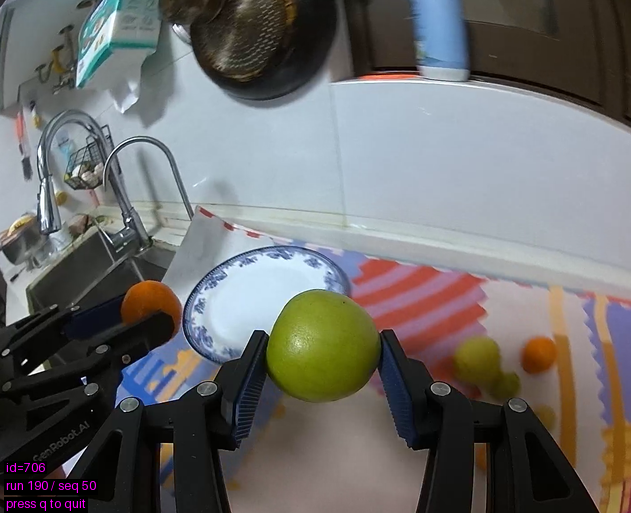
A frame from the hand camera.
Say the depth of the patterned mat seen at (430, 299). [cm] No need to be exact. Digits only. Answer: 31
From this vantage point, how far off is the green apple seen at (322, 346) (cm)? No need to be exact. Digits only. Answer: 9
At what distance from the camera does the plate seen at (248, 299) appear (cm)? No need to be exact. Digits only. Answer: 36
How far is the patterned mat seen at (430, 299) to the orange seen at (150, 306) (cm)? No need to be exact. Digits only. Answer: 30
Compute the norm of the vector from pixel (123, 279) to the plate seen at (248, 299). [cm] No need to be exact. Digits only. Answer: 36
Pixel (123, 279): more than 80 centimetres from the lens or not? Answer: No
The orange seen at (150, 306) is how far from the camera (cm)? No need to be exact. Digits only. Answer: 14
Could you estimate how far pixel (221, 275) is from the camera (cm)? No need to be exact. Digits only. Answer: 40
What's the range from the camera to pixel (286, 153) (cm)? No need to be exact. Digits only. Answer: 37
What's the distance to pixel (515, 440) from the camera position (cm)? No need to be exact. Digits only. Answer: 4
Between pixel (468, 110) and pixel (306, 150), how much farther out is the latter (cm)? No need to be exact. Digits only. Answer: 12
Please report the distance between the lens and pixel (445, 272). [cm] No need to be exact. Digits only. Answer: 34
